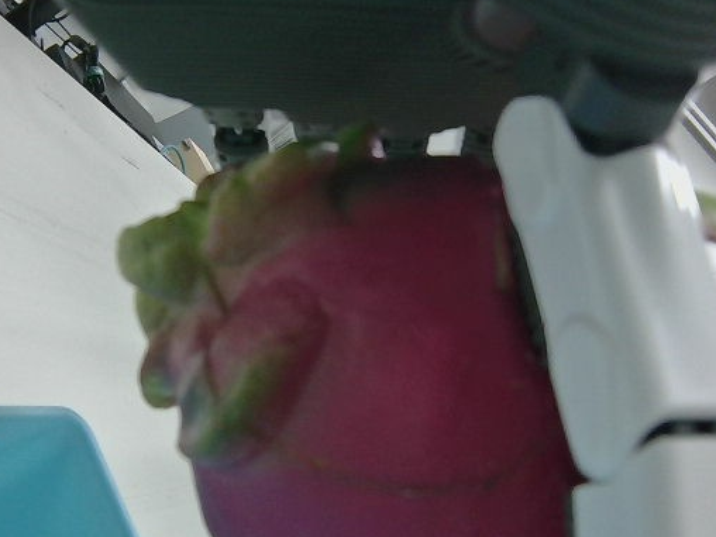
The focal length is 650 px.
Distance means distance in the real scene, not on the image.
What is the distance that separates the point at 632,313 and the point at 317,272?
48mm

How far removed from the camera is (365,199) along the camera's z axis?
10.5cm

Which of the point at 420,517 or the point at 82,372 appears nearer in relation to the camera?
the point at 420,517

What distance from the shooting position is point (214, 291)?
0.109m

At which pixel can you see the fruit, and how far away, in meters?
(393, 420), 0.094 meters

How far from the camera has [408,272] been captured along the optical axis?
10.0 centimetres

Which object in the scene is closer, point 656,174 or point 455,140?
point 656,174

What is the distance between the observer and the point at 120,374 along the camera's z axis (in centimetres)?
55.4

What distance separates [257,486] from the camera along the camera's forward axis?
101 mm

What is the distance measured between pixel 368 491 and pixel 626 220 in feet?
0.169

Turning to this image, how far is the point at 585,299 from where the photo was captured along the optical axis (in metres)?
0.076

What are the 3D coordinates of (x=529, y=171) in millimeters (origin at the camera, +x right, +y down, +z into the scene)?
(21, -12, 82)

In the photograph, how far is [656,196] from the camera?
7.5cm

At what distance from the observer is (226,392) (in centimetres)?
10.1

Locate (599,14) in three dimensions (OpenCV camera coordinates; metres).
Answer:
(0.024, -0.025, 0.067)

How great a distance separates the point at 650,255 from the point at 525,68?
0.027m

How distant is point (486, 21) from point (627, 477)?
54 millimetres

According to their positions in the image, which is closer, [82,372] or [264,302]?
[264,302]
